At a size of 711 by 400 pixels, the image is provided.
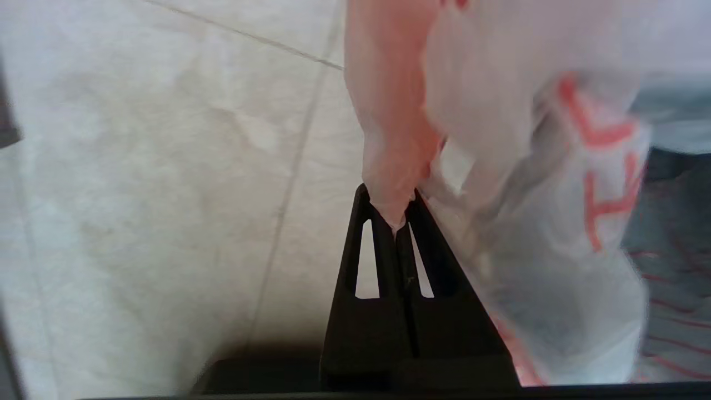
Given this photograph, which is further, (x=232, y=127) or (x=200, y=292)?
(x=200, y=292)

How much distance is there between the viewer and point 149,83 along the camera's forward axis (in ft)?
1.194

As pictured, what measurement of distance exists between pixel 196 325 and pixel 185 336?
3.5cm

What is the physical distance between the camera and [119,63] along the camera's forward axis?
1.173 feet

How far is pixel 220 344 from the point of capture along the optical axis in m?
0.547

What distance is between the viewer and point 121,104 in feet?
1.240

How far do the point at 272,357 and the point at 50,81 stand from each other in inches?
17.14

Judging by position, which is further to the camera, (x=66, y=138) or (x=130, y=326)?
(x=130, y=326)

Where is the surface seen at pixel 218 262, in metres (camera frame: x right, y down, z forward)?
(-0.176, 0.076, 0.471)

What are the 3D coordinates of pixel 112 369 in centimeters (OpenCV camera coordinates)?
(-39.6, 27.1, 59.4)

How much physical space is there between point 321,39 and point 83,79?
25.1cm

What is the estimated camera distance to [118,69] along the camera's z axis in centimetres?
36.1

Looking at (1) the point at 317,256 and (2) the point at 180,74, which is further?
(1) the point at 317,256

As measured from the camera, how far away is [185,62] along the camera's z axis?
1.148 ft

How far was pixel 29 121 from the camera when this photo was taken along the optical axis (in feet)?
1.298

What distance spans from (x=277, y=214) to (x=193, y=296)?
19.2cm

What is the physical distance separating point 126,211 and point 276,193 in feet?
0.630

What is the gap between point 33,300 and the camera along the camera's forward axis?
1.732 feet

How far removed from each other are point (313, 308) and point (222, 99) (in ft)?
0.962

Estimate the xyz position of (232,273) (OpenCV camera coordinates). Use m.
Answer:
(-0.160, 0.091, 0.478)

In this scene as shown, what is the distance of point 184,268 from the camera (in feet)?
1.571
